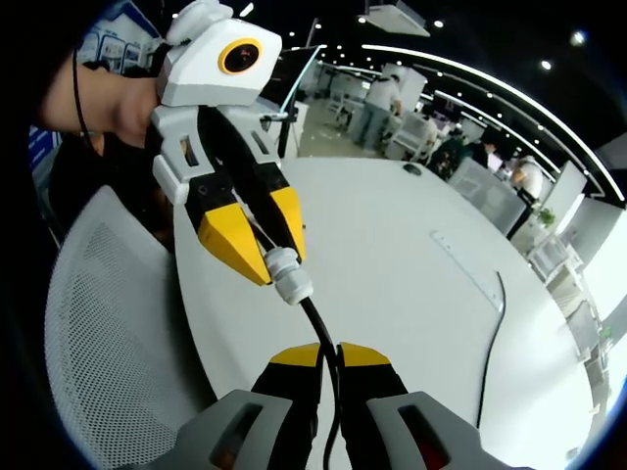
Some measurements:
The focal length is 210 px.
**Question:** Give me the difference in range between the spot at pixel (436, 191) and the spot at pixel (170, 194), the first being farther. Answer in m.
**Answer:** 0.72

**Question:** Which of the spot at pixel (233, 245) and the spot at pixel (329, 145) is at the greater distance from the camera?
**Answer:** spot at pixel (329, 145)

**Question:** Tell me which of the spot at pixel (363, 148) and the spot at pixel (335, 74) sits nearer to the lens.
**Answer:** spot at pixel (363, 148)

